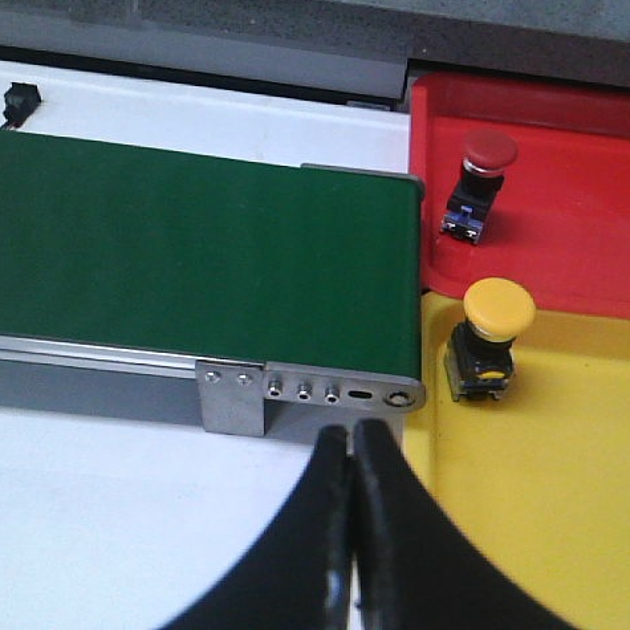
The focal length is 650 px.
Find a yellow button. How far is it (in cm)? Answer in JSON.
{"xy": [500, 308], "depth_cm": 34.4}
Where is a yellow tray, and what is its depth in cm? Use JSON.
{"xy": [614, 484], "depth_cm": 36.6}
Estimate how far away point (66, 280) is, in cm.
33.8
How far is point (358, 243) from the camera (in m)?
0.377
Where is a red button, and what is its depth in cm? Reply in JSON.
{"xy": [488, 146], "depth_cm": 43.3}
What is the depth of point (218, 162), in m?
0.407
